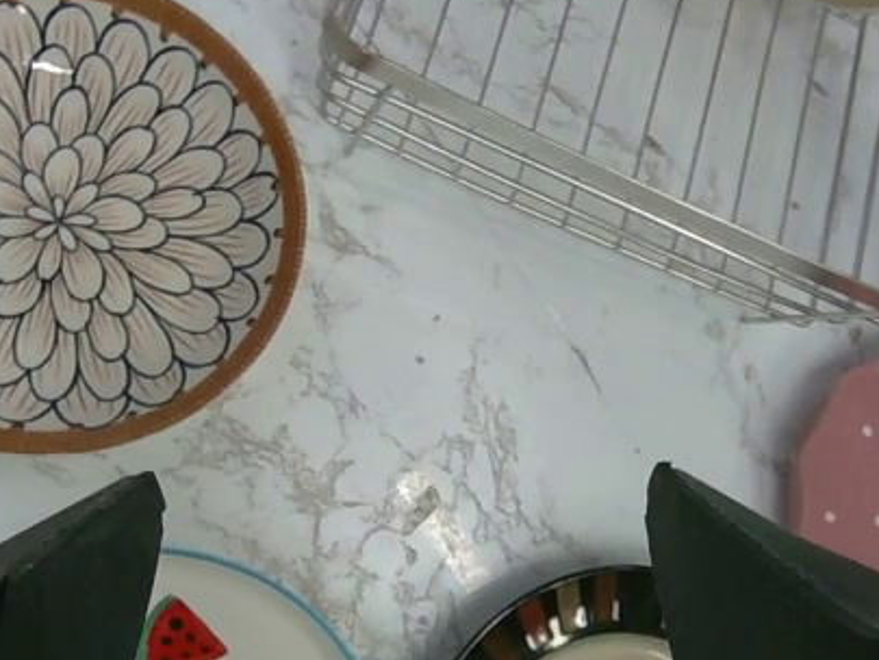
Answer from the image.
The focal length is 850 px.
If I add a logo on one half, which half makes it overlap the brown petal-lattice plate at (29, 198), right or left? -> Left.
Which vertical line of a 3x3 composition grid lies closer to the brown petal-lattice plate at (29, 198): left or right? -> Left.
